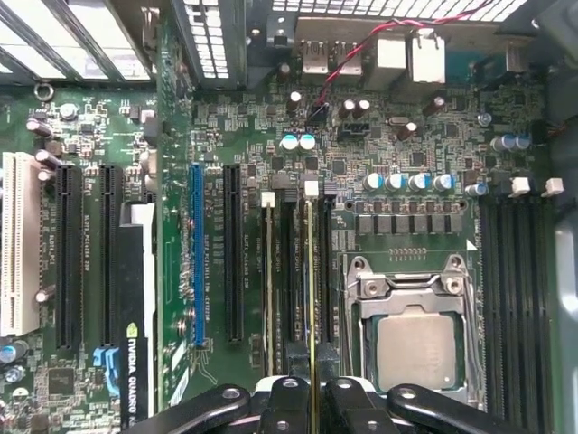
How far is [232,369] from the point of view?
188 mm

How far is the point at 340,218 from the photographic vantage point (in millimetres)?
197

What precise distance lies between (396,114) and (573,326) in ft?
0.515

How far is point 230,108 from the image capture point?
7.64 inches

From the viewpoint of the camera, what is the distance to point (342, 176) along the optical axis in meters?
0.198

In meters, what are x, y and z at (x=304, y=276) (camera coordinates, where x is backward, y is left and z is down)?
(-0.188, -0.009, 0.028)

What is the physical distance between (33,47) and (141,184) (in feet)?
0.234

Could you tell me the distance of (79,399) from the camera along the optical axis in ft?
0.588

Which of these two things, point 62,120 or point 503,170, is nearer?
point 62,120

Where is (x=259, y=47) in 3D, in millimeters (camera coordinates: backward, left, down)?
(-183, 14, -90)

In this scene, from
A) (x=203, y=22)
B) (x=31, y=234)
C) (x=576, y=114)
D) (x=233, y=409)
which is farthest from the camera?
(x=576, y=114)

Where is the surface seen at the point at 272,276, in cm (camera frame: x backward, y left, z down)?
(-19.0, 0.8, 2.9)

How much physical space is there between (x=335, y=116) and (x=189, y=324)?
132mm

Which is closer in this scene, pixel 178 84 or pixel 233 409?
pixel 233 409

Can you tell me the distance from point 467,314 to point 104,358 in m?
0.191

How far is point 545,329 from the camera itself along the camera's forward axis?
0.205 metres

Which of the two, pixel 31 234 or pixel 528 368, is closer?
pixel 31 234

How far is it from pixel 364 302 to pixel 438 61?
0.417ft

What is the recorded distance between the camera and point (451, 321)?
0.194 m

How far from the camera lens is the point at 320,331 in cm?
18.6

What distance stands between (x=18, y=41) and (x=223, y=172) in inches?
3.93

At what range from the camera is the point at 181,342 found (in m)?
0.143

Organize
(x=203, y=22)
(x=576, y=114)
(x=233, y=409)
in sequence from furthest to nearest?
(x=576, y=114) > (x=203, y=22) > (x=233, y=409)
